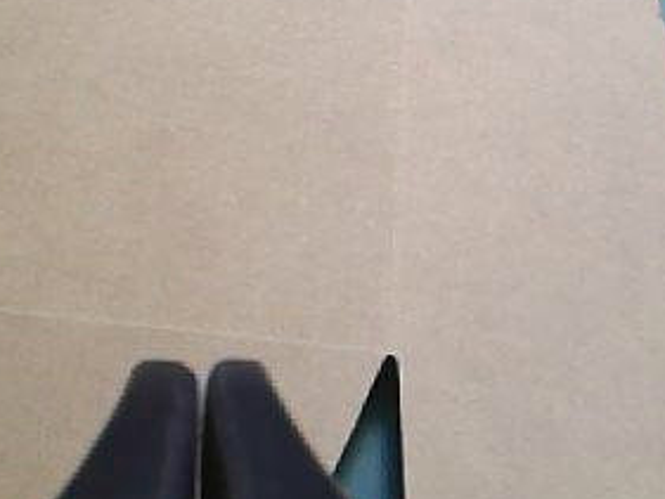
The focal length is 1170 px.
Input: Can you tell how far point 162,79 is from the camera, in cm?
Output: It's about 40.9 centimetres away.
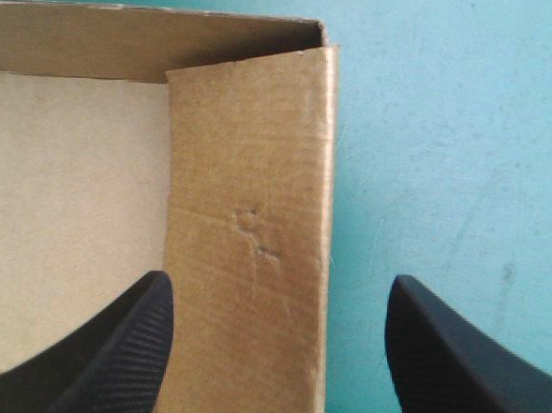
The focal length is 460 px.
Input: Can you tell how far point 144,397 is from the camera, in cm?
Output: It's about 10.4 centimetres away.
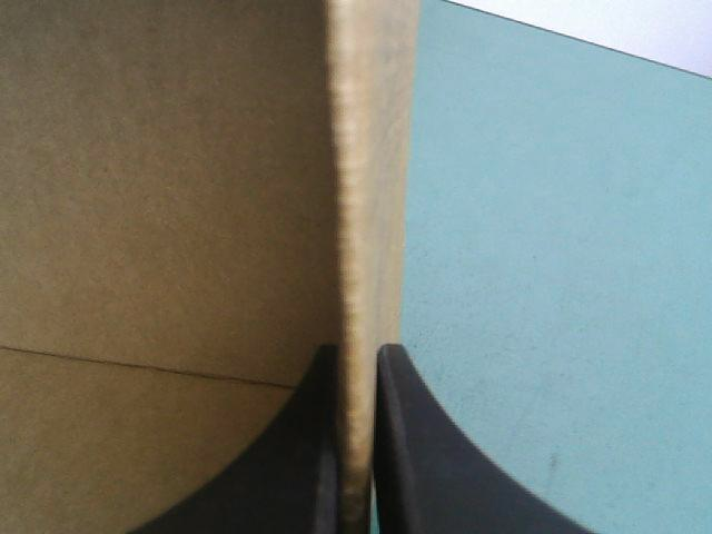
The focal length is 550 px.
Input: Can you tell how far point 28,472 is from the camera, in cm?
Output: It's about 17.0 centimetres away.
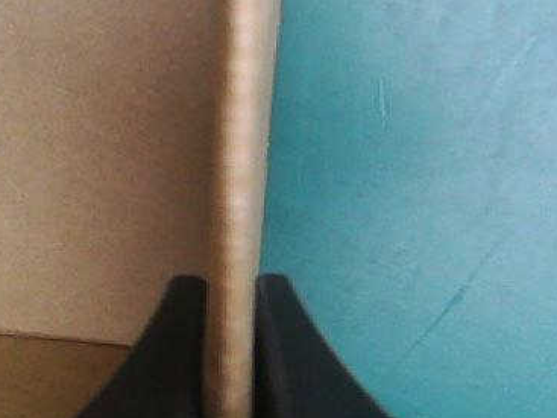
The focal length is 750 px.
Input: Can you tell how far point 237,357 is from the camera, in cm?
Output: It's about 9.4 centimetres away.
